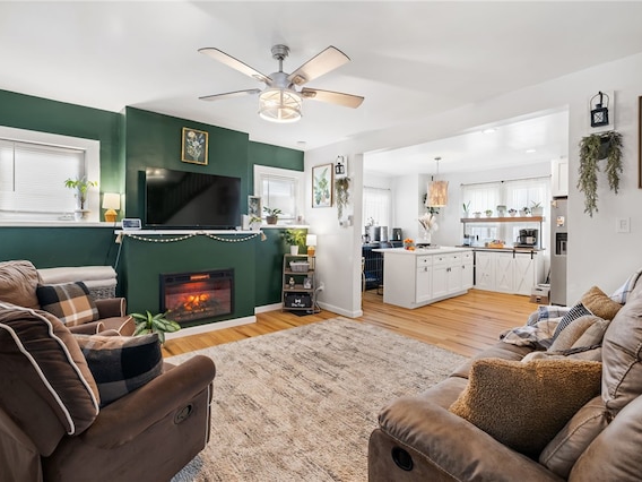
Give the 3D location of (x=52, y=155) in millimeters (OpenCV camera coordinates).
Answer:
(-2884, -915, 3490)

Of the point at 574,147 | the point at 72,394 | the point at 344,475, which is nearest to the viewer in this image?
the point at 72,394

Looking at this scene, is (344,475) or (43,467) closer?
(43,467)

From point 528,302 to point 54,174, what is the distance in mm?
7123

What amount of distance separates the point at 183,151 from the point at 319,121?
171 centimetres

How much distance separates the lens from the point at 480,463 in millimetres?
905

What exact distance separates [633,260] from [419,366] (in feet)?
6.10

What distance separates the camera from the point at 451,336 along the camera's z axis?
154 inches

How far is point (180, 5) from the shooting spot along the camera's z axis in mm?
1942

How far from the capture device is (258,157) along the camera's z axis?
16.6 ft

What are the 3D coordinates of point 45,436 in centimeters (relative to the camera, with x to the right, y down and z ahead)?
(-87, 61, 102)

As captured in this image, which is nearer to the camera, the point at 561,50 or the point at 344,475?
the point at 344,475

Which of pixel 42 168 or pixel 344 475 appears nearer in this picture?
pixel 344 475

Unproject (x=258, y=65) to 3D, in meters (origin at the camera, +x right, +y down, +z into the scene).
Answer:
(-0.51, -1.42, 2.63)

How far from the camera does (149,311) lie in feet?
12.2

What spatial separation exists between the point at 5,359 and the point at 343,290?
423cm

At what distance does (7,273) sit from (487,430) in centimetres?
265

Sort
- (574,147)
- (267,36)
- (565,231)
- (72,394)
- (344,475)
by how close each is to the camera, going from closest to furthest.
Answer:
(72,394) → (344,475) → (267,36) → (574,147) → (565,231)

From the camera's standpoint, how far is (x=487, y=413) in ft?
3.37

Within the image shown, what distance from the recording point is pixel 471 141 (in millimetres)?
5190

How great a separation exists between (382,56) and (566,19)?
1157mm

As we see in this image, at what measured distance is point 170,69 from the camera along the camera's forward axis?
108 inches

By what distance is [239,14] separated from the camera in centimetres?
202
